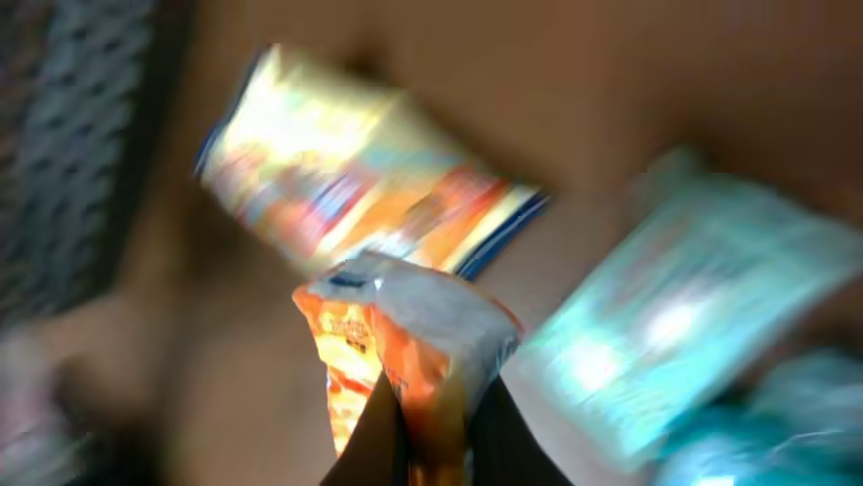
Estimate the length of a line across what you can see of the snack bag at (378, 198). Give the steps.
Physical span ~ 18.0 cm
Edges: (240, 97), (477, 272)
Apparent span = sqrt((477 - 240)**2 + (272 - 97)**2) = 295 px
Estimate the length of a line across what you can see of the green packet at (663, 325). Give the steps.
Physical span ~ 14.4 cm
Edges: (572, 422), (783, 199)
Apparent span = sqrt((783 - 572)**2 + (422 - 199)**2) = 307 px
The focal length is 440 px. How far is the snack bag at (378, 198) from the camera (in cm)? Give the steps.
Distance from the camera = focal length * physical span / apparent span = 440 * 18.0 / 295 = 26.8 cm
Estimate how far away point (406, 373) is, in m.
0.082
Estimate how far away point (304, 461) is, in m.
0.325
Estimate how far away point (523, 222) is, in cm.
24.7
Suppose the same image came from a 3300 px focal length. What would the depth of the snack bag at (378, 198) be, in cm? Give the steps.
Distance from the camera = focal length * physical span / apparent span = 3300 * 18.0 / 295 = 201.4 cm
